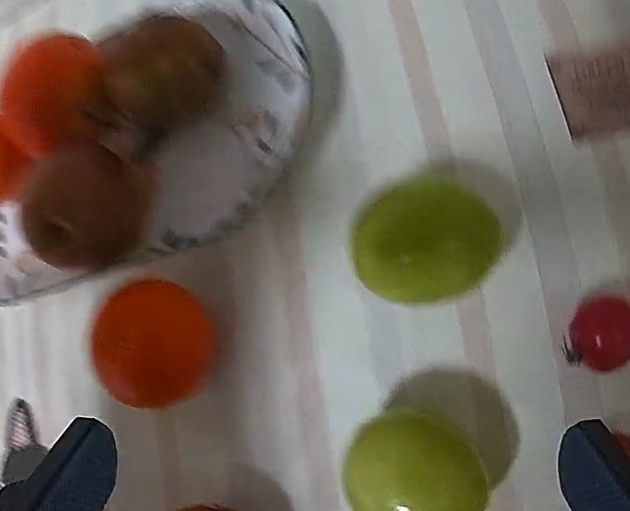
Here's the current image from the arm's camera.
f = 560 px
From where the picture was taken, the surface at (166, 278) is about 29.9cm away.
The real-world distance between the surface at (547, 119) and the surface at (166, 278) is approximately 21.3cm.
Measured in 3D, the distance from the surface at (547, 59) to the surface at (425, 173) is 8.6cm.
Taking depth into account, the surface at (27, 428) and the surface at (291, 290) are 20.7cm apart.
